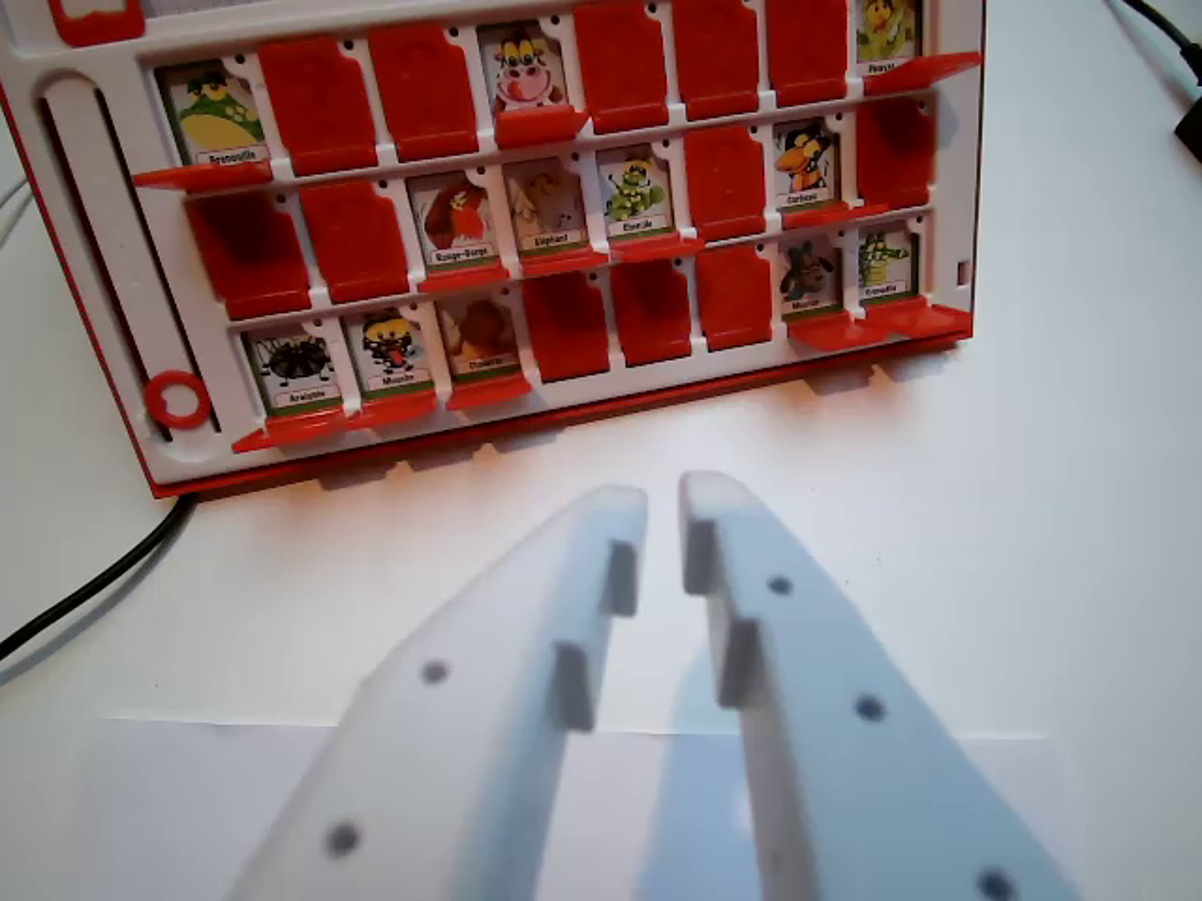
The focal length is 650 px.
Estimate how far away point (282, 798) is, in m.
0.194
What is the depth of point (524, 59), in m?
0.206
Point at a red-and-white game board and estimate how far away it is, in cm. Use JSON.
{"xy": [113, 282], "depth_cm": 20.2}
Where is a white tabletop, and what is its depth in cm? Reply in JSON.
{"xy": [1052, 526], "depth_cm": 23.5}
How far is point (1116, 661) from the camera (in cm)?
21.6
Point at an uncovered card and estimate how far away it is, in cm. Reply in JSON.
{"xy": [455, 218], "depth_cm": 21.9}
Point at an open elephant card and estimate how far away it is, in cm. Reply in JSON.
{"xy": [545, 207], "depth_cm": 22.3}
